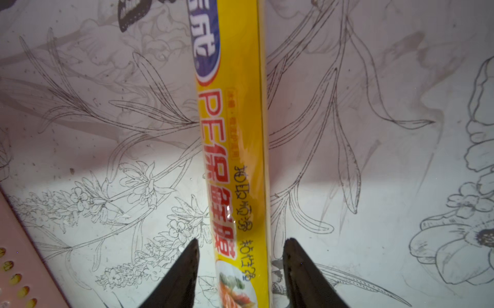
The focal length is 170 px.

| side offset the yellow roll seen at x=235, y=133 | 0.005 m left. |
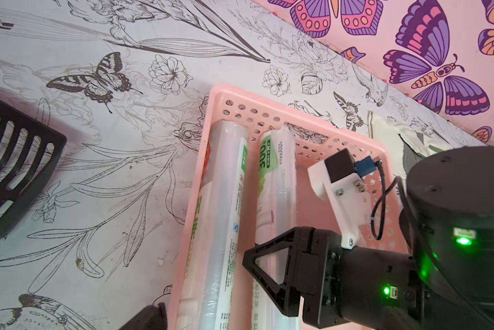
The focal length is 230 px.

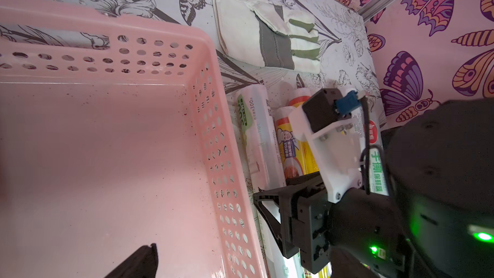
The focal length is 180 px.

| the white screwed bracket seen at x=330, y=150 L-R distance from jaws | 0.077 m right. |
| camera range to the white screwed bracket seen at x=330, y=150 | 0.164 m. |
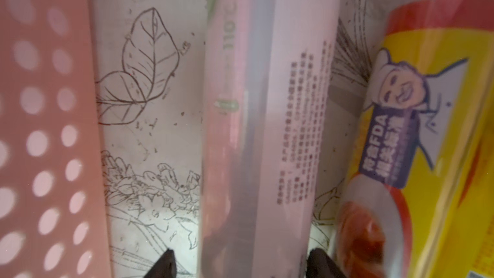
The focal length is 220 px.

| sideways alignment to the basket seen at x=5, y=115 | 0.076 m left. |
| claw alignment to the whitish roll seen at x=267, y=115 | 0.007 m right and 0.064 m up. |
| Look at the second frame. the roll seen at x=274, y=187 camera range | 0.256 m. |
